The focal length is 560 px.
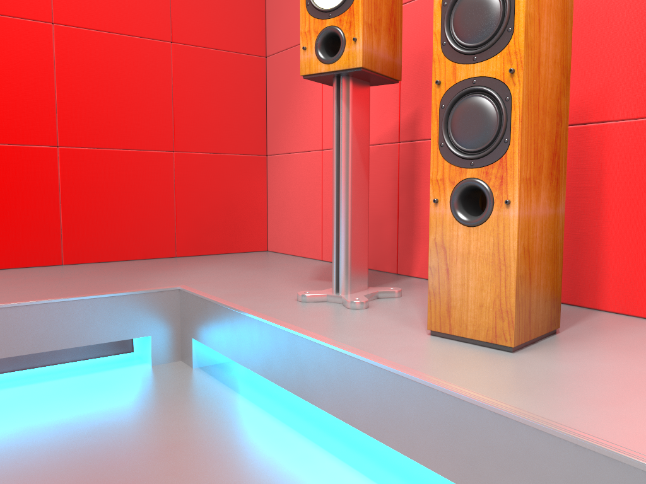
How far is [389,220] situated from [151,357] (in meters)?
1.00

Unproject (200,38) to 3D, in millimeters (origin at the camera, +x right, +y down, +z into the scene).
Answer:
(-580, -970, 2659)

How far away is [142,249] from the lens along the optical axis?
2574mm

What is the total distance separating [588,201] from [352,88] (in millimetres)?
713

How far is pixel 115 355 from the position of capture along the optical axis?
1.93 metres

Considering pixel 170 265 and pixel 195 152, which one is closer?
pixel 170 265

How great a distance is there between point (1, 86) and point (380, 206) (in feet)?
5.14

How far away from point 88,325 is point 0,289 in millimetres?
359

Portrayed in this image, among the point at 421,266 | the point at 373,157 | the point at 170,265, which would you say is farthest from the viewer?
the point at 170,265

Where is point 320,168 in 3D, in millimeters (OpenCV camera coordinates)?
(-10, -331, 2523)

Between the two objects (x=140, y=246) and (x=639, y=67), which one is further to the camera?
(x=140, y=246)

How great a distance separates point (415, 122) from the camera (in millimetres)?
2027

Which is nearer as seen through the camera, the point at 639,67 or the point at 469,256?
the point at 469,256

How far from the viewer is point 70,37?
2.33 meters

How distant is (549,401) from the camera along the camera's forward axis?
2.80 ft

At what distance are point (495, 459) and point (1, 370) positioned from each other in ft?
5.12

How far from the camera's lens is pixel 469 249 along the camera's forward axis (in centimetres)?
116

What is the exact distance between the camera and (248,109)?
111 inches

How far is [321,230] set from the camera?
2.54 m

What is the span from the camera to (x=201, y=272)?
2188mm

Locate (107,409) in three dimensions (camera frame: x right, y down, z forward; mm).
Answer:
(-562, 437, 1461)

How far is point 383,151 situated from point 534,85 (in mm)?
1100

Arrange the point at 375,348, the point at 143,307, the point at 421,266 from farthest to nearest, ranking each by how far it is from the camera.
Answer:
the point at 421,266 → the point at 143,307 → the point at 375,348
